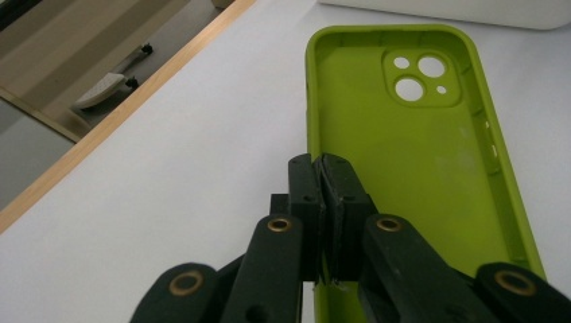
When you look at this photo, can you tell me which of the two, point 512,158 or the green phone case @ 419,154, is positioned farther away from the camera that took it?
point 512,158
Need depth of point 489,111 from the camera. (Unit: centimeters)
10.1
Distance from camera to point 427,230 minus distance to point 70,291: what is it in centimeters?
-17.4
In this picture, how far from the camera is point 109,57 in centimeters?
126.0
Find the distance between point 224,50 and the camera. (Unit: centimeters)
40.0
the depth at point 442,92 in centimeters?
11.9
